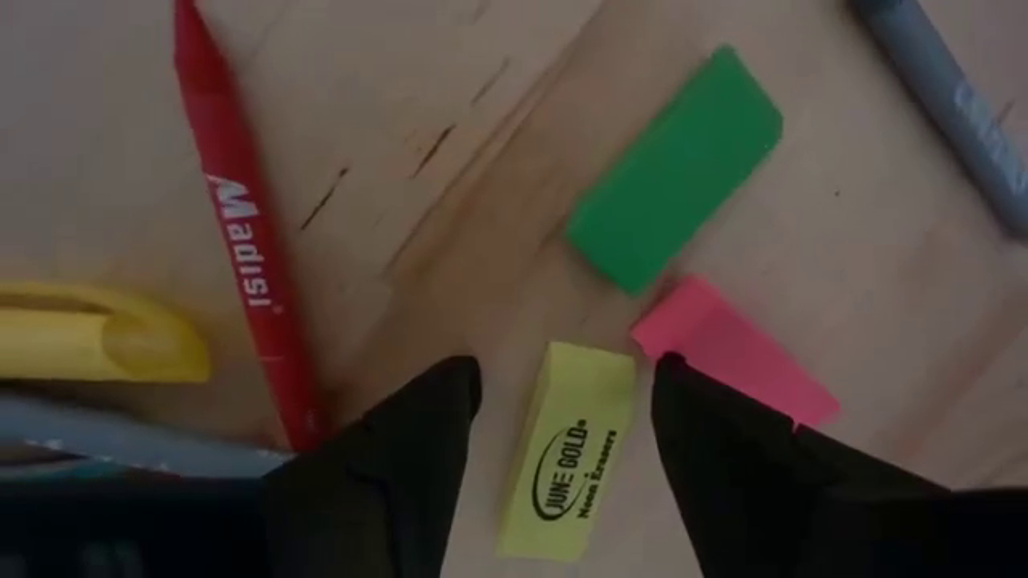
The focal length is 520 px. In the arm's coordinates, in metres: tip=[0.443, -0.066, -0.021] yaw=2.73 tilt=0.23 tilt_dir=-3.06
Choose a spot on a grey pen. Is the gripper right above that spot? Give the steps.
Grey pen: at (950, 97)
Going straight down, the gripper lands at: (565, 384)
Offset right in the image ≈ 0.064 m
Offset up in the image ≈ 0.056 m
Image right, in the arm's axes = (cos(yaw), sin(yaw)) = (cos(2.73), sin(2.73)) = (-0.916, 0.400)
Image up, in the arm's axes = (-sin(yaw), cos(yaw)) = (-0.400, -0.916)
Move = offset right × image right + offset up × image up = 0.064 × (-0.916, 0.400) + 0.056 × (-0.400, -0.916) = (-0.081, -0.026) m
Target = tip + move = (0.443, -0.066) + (-0.081, -0.026) = (0.362, -0.092) m
Distance to move = √((-0.081)² + (-0.026)²) = 0.085 m
Lined up (within 0.02 m)? 0.085 ≥ 0.02, so no
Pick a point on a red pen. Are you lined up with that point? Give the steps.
Red pen: at (241, 241)
Going straight down, the gripper lands at: (565, 384)
Offset right in the image ≈ -0.054 m
Offset up in the image ≈ 0.034 m
Image right, in the arm's axes = (cos(yaw), sin(yaw)) = (cos(2.73), sin(2.73)) = (-0.916, 0.400)
Image up, in the arm's axes = (-sin(yaw), cos(yaw)) = (-0.400, -0.916)
Move = offset right × image right + offset up × image up = -0.054 × (-0.916, 0.400) + 0.034 × (-0.400, -0.916) = (0.036, -0.053) m
Target = tip + move = (0.443, -0.066) + (0.036, -0.053) = (0.479, -0.119) m
Distance to move = √(0.036² + (-0.053)²) = 0.064 m
Lined up (within 0.02 m)? 0.064 ≥ 0.02, so no
